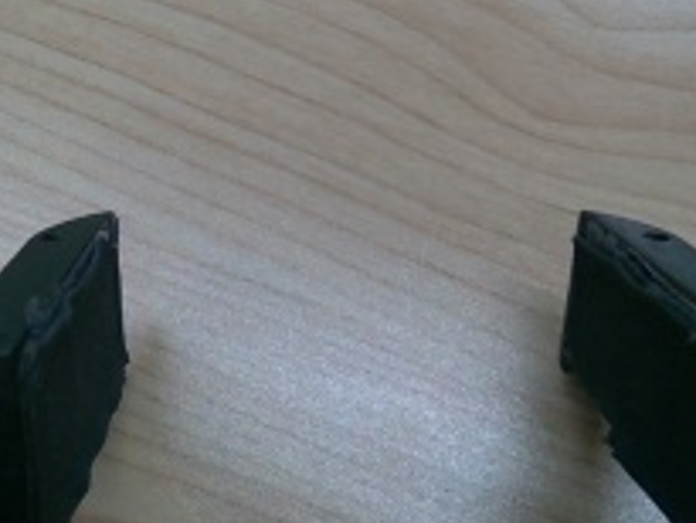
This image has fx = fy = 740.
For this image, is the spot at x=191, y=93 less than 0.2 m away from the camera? Yes.
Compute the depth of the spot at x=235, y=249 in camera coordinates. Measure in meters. 0.116
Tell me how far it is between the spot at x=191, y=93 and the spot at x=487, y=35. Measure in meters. 0.055
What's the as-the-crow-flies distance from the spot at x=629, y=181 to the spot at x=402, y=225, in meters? 0.038
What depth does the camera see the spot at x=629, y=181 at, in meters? 0.124
